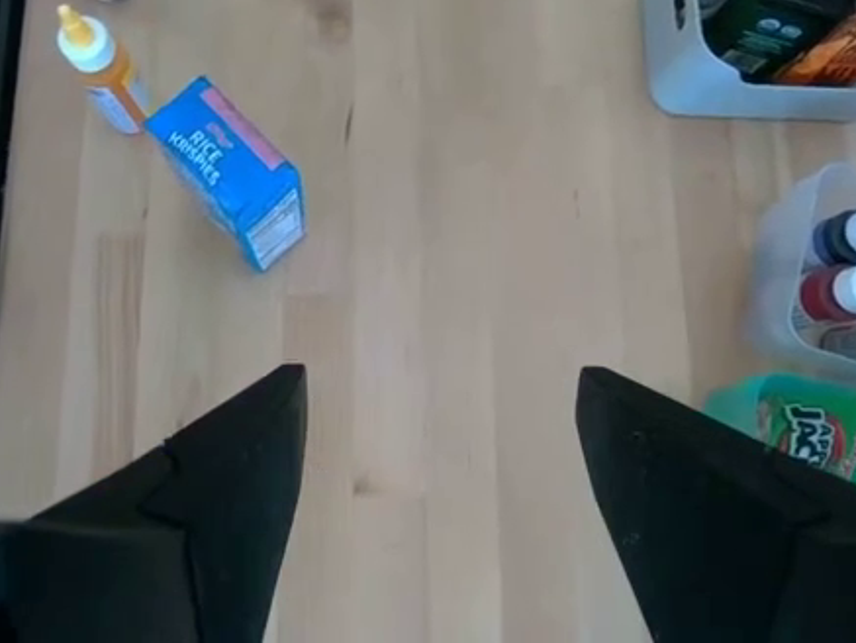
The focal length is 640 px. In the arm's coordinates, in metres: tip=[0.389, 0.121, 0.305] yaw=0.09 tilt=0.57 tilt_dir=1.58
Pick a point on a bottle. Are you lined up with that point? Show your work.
Bottle: pixel (89, 46)
Spot straight below the gripper: (380, 416)
Error right in the picture: about -0.166 m
Error up in the picture: about 0.199 m
Picture right, in the arm's axes = (cos(yaw), sin(yaw)) = (cos(0.09), sin(0.09)) = (0.996, 0.090)
Picture up, in the arm's axes = (-sin(yaw), cos(yaw)) = (-0.090, 0.996)
Move = error right * picture right + error up * picture up = -0.166 * (0.996, 0.090) + 0.199 * (-0.090, 0.996) = (-0.183, 0.183) m
Goal = tip + move = (0.389, 0.121) + (-0.183, 0.183) = (0.206, 0.304) m
Length of the move = sqrt((-0.183)^2 + 0.183^2) = 0.259 m
Lined up (within 0.02 m)? 0.259 >= 0.02, so no
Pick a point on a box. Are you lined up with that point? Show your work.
Box: pixel (237, 171)
Spot straight below the gripper: (380, 416)
Error right in the picture: about -0.075 m
Error up in the picture: about 0.116 m
Picture right, in the arm's axes = (cos(yaw), sin(yaw)) = (cos(0.09), sin(0.09)) = (0.996, 0.090)
Picture up, in the arm's axes = (-sin(yaw), cos(yaw)) = (-0.090, 0.996)
Move = error right * picture right + error up * picture up = -0.075 * (0.996, 0.090) + 0.116 * (-0.090, 0.996) = (-0.085, 0.109) m
Goal = tip + move = (0.389, 0.121) + (-0.085, 0.109) = (0.304, 0.230) m
Length of the move = sqrt((-0.085)^2 + 0.109^2) = 0.138 m
Lined up (within 0.02 m)? 0.138 >= 0.02, so no
